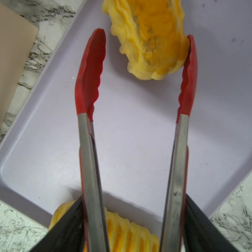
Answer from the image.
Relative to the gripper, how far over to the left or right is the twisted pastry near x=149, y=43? Close to 1.4 cm right.
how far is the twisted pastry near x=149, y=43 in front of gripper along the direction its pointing Still 7.6 cm.
